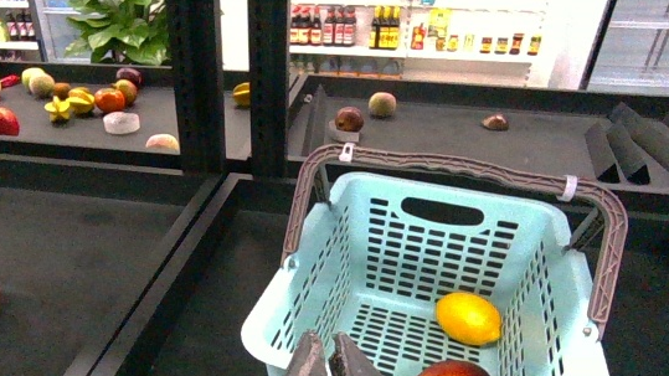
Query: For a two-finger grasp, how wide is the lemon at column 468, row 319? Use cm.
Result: Approximately 7.9 centimeters
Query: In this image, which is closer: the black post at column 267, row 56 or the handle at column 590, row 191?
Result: The handle
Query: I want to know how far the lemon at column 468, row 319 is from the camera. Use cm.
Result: Approximately 64.3 centimeters
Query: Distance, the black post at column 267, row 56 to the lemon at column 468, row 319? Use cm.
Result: Approximately 56.8 centimeters
